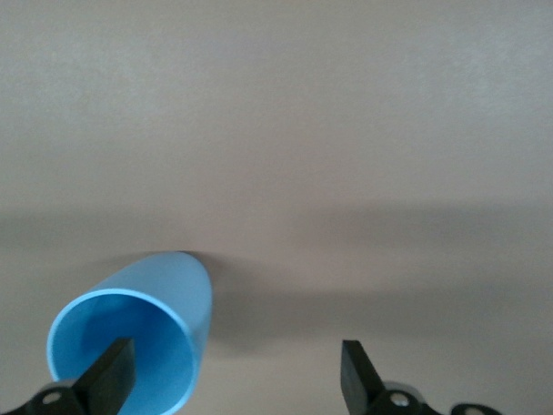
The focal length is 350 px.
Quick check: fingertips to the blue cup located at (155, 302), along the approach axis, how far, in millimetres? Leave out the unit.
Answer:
15
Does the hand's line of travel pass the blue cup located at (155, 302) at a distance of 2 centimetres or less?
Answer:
nope
